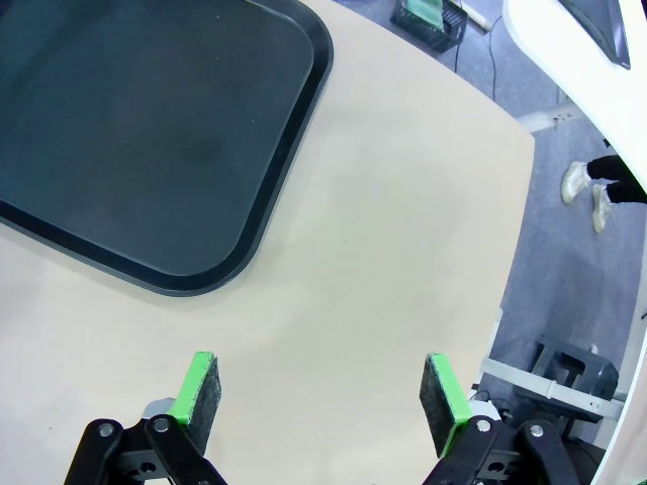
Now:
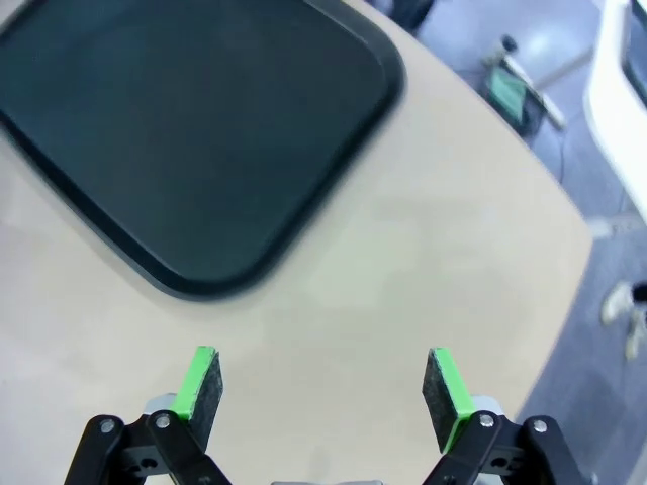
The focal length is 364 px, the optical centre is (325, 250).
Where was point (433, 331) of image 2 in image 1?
[407, 260]
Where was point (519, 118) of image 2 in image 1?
[441, 29]
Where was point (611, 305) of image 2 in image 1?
[570, 184]
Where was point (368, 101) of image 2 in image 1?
[300, 72]
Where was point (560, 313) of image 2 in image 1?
[517, 216]
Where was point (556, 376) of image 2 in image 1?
[532, 261]
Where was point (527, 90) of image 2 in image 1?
[444, 0]
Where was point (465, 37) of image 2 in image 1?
out of view
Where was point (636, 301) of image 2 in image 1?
[593, 179]
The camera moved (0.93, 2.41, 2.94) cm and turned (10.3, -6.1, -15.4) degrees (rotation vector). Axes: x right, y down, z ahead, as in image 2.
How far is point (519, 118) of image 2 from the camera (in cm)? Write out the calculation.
Same point in image 1: (441, 29)
Lens distortion: too large to triangulate
Estimated depth ≈ 127.4 cm
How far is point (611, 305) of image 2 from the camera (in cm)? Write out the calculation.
Same point in image 1: (570, 184)
Lens distortion: too large to triangulate
Estimated depth ≈ 137.5 cm
